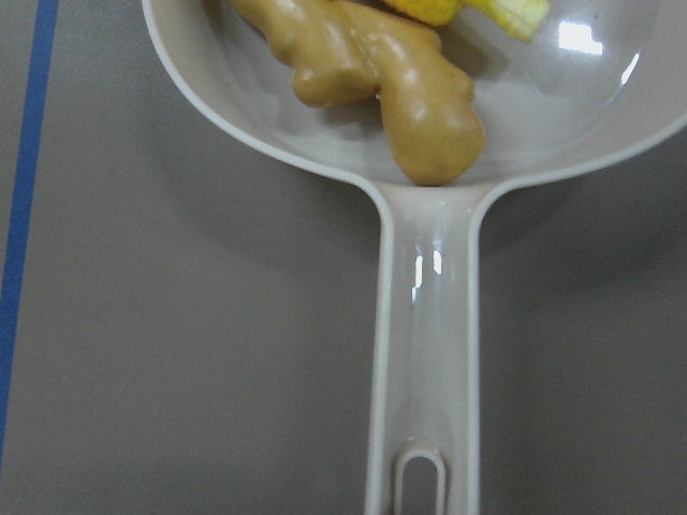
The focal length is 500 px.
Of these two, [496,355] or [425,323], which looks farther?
[496,355]

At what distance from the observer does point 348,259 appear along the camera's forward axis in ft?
0.734

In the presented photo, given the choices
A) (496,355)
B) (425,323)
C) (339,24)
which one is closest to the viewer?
(425,323)

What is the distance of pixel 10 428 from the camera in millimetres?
237

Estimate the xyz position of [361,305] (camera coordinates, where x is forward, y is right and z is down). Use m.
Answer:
(0.223, 0.008, 0.020)

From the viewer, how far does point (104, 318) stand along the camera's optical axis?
232mm

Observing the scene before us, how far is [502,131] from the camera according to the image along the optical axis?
0.217 metres

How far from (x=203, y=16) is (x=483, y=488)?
0.239m

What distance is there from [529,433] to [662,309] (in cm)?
7.9

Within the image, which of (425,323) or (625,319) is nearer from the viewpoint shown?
(425,323)

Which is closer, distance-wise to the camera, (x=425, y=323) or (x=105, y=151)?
(x=425, y=323)

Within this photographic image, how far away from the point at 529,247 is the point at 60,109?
22.3 centimetres

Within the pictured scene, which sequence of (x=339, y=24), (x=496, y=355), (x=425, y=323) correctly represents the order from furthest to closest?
(x=496, y=355), (x=339, y=24), (x=425, y=323)

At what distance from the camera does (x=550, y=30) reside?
0.705 feet

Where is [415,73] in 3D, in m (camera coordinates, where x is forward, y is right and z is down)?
(0.194, 0.028, -0.073)

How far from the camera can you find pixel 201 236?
22.9cm

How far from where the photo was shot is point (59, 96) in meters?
0.233

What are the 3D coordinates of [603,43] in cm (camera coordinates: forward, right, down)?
(21.2, 11.1, -9.3)

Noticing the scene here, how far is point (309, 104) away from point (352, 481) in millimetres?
167

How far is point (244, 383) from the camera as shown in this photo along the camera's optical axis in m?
0.228

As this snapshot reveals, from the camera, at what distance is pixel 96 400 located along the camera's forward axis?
23.3 centimetres

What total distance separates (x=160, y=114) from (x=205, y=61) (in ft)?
0.129

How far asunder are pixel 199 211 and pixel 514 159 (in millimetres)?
142
